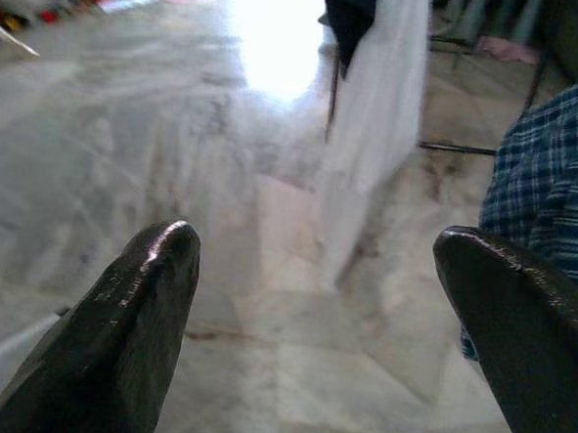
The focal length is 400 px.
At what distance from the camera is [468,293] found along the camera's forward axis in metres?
0.089

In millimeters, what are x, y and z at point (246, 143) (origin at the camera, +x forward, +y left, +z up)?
(1275, 134, 235)

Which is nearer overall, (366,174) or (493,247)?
(493,247)

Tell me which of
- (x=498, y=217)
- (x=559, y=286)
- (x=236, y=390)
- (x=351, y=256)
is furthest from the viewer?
(x=351, y=256)

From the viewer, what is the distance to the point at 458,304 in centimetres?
9.5

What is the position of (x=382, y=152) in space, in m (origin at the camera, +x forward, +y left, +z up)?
(0.575, -0.138, 0.093)

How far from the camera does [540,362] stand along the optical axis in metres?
0.066

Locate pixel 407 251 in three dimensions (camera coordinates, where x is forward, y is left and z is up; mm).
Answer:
(990, -300, -89)

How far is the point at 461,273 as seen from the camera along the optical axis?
0.303 ft

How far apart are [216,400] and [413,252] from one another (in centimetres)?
57.2

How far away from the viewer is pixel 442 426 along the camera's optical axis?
0.739 metres

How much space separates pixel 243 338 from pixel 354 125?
1.710 ft

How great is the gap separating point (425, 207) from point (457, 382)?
0.475 m

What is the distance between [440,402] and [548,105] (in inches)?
24.80

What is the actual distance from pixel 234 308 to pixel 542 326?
2.832 feet

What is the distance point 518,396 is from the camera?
0.237 feet

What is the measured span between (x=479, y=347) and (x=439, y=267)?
2.4 cm

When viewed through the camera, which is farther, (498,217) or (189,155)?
(189,155)

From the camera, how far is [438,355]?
2.702 feet

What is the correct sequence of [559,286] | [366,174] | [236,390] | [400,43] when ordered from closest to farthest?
1. [559,286]
2. [400,43]
3. [366,174]
4. [236,390]

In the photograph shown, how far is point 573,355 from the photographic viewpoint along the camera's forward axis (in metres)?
0.058

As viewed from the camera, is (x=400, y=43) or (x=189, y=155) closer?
(x=400, y=43)

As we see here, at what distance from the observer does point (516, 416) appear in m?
0.073
